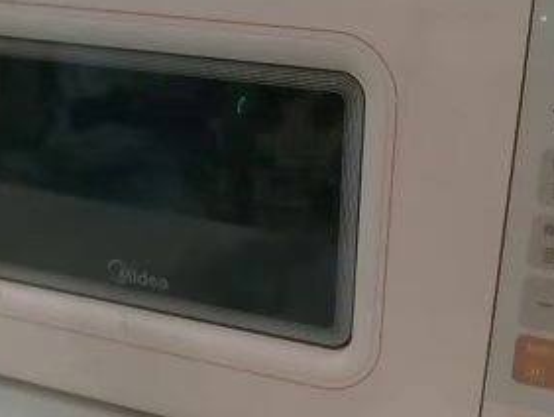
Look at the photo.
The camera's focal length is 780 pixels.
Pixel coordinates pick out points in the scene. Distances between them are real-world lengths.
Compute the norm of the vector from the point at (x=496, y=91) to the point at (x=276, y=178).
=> ~4.1in
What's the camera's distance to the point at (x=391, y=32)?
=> ~11.9in
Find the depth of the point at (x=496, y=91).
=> ~11.4in
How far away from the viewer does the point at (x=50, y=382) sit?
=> ~17.1in
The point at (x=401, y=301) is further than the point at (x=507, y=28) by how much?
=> ~1.8in
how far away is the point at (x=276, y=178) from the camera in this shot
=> ~13.7in
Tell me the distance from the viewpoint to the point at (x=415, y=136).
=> ~12.2in
